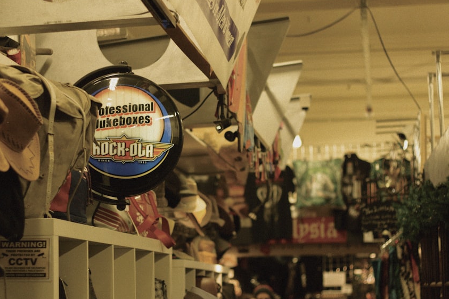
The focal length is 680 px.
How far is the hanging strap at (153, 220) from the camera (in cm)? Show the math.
Endpoints: (144, 193), (168, 248)
Real size ≈ 36.7 cm
Size in the image = sqrt((168 - 144)^2 + (248 - 193)^2) = 60 px
Distance from the camera = focal length * real size / size in the image = 680 * 36.7 / 60 = 415.9 cm
